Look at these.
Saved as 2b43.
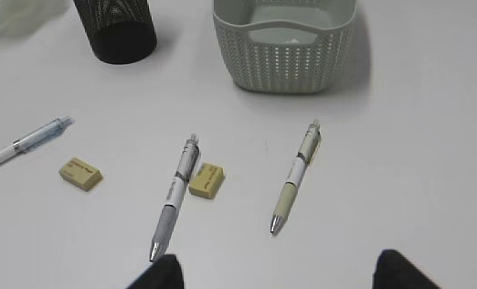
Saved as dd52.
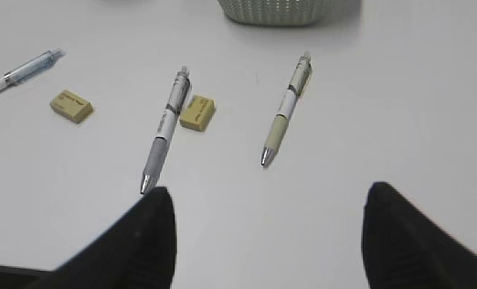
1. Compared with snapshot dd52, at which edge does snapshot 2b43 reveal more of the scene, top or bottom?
top
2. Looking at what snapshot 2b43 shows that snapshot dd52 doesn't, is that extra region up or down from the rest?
up
